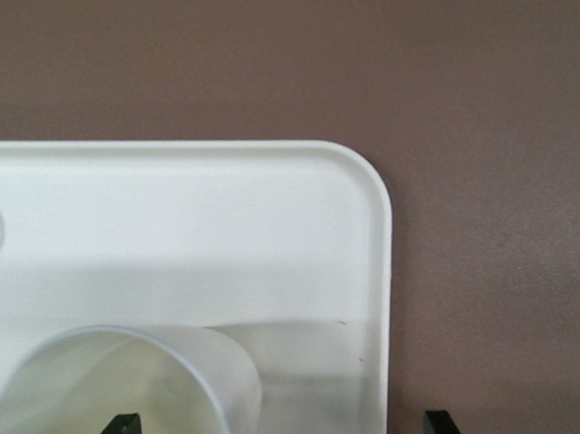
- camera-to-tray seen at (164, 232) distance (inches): 8.9
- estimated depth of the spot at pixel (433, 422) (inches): 5.2
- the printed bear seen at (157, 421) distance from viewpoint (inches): not in the image
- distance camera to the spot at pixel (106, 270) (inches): 9.0
